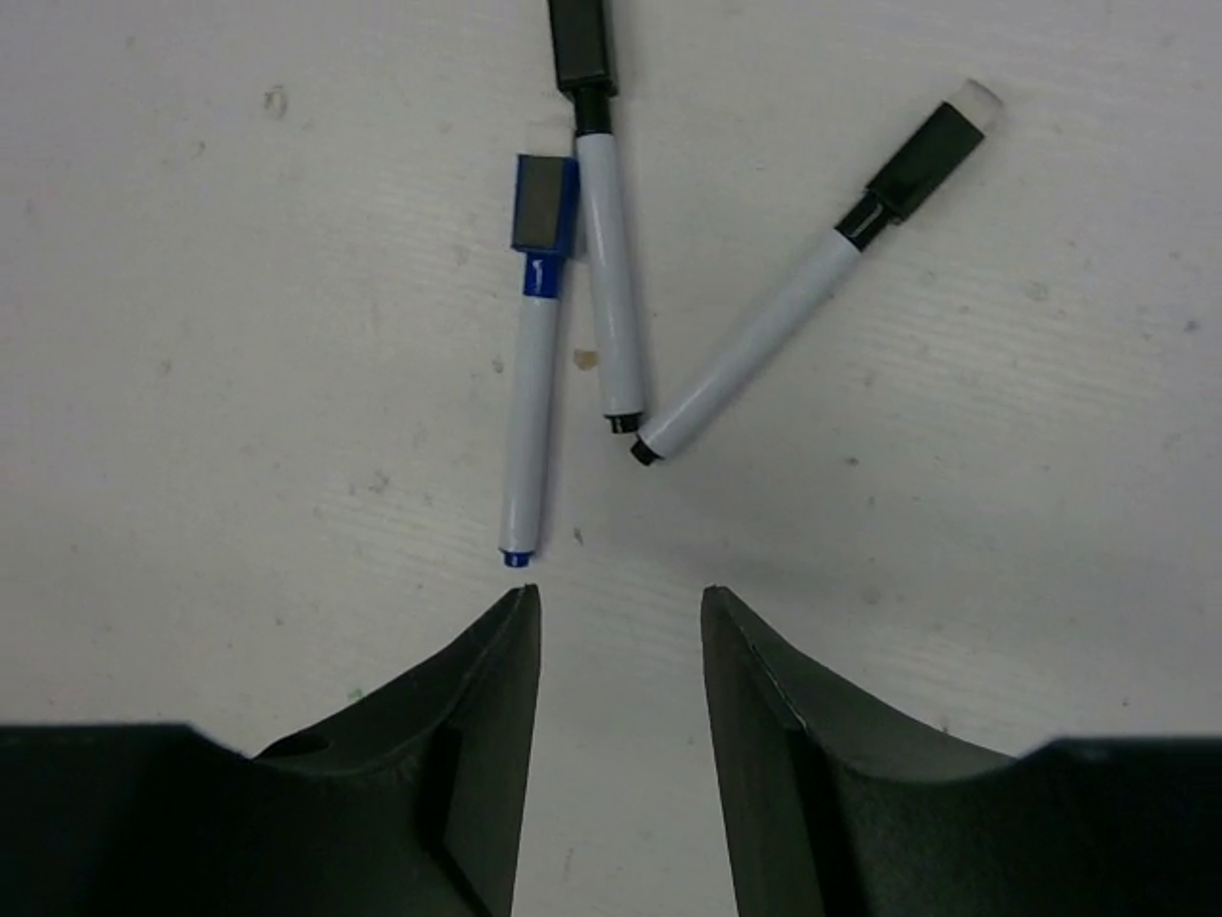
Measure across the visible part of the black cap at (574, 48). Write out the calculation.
Real size ≈ 1.2 cm
Edges: (554, 50), (607, 45)
Apparent size = √((607 − 554)² + (50 − 45)²) = 53 px
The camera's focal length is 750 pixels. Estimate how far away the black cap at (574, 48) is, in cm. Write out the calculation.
Distance from the camera = focal length × real size ÷ apparent size = 750 × 1.2 ÷ 53 = 17.0 cm
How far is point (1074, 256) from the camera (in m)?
0.166
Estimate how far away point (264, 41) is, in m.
0.193
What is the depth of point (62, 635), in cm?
24.7
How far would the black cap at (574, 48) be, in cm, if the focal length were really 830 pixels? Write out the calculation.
Distance from the camera = focal length × real size ÷ apparent size = 830 × 1.2 ÷ 53 = 18.8 cm
